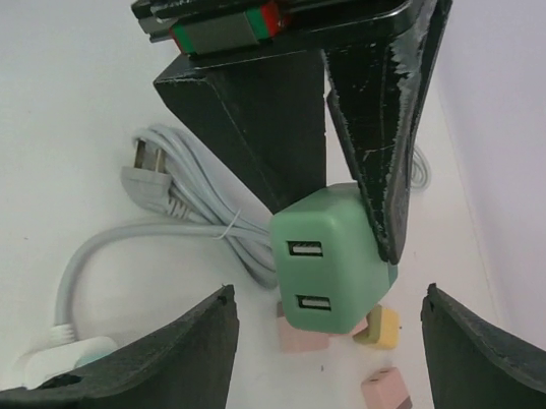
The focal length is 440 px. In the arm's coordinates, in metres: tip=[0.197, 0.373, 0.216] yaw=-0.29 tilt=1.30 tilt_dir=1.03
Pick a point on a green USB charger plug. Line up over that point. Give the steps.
Green USB charger plug: at (336, 279)
Going straight down, the gripper lands at: (330, 294)
Gap right in the image ≈ -0.011 m
Gap up in the image ≈ 0.001 m
Image right, in the arm's axes = (cos(yaw), sin(yaw)) = (cos(-0.29), sin(-0.29)) = (0.958, -0.286)
Image up, in the arm's axes = (-sin(yaw), cos(yaw)) = (0.286, 0.958)
Move = gap right × image right + gap up × image up = -0.011 × (0.958, -0.286) + 0.001 × (0.286, 0.958) = (-0.010, 0.004) m
Target = tip + move = (0.197, 0.373) + (-0.010, 0.004) = (0.187, 0.377) m
Distance to move = √((-0.010)² + 0.004²) = 0.011 m
Lined up to begin with (within 0.02 m)? 0.011 < 0.02, so yes
